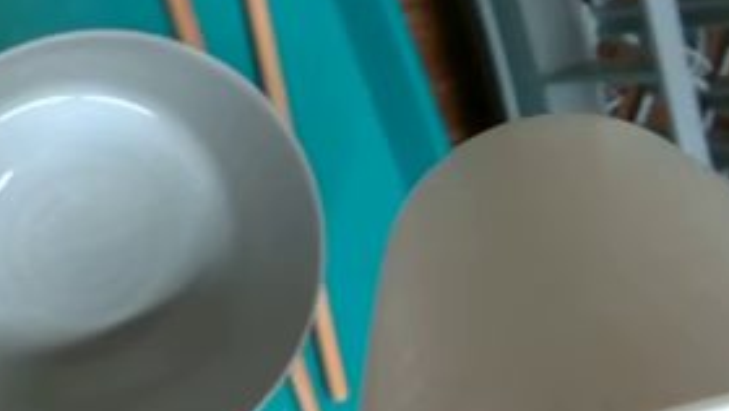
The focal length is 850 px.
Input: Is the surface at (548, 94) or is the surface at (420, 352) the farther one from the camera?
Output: The surface at (548, 94)
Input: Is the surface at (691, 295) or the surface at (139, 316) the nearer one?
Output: The surface at (691, 295)
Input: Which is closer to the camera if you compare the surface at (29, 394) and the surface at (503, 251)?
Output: The surface at (503, 251)
